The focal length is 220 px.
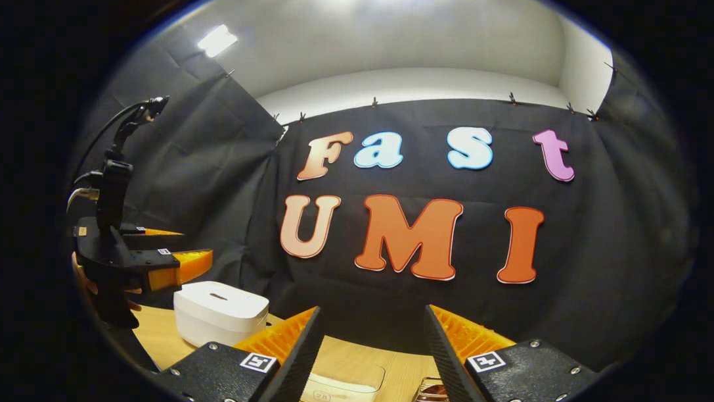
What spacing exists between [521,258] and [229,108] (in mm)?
1604

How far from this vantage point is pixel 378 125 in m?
0.995

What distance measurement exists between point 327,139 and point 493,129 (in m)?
0.821

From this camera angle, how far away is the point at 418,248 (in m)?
0.632

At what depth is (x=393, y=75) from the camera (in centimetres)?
149.3

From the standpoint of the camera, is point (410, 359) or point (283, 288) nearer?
point (410, 359)

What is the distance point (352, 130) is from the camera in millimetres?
1039

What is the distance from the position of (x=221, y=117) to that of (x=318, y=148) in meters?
0.635

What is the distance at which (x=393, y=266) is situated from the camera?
643 mm

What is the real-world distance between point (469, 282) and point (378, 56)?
6.959ft

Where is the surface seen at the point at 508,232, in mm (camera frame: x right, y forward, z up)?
(487, 544, -108)

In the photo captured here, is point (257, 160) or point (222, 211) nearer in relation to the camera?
point (222, 211)

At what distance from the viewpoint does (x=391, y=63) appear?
161.0 centimetres

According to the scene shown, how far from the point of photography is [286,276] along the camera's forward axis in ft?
2.650

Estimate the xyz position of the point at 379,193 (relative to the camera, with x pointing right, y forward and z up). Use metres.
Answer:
(0.083, 0.776, 0.034)

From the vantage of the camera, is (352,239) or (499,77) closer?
(352,239)

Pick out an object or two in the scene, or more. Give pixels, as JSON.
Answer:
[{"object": "chopstick holder", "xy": [429, 399]}]

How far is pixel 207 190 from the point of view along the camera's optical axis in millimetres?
872
